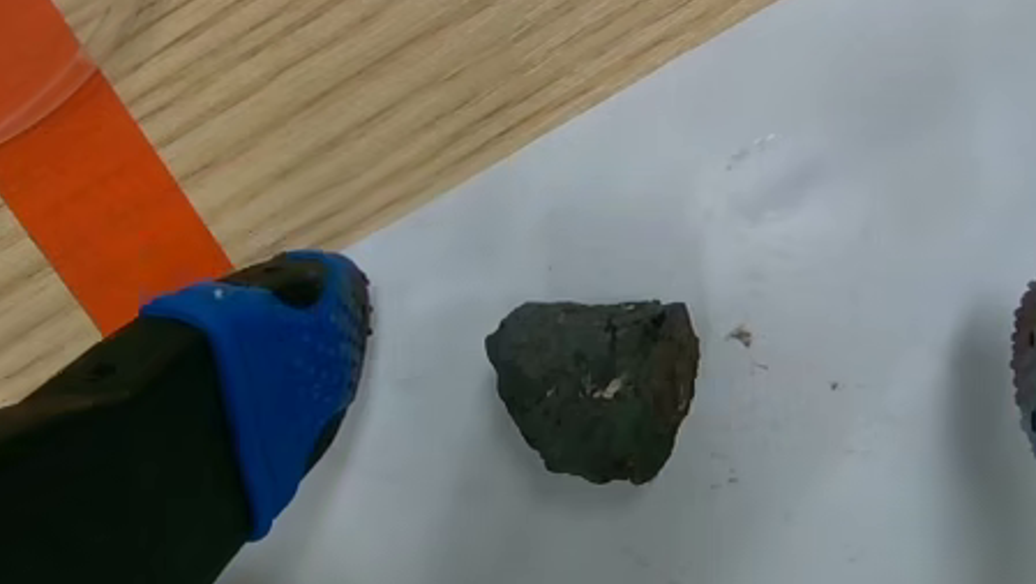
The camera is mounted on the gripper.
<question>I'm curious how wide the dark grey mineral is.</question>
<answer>about 2.5 cm</answer>
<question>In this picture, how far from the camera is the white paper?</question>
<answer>about 12.4 cm</answer>
